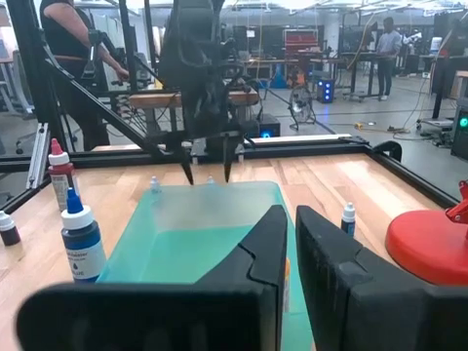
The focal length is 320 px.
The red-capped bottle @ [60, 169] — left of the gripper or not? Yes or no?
Yes.
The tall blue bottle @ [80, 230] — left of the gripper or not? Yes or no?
Yes.
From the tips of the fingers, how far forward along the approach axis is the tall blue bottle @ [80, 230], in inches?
Roughly 5.8 in.
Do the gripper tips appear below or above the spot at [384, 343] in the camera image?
Above.
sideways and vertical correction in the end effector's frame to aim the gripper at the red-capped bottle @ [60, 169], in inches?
Left: 9.7 in, then down: 2.6 in.
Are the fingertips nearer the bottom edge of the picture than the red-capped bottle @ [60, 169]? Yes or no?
Yes.
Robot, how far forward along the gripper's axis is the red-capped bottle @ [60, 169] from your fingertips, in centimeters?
Roughly 25.3 cm.
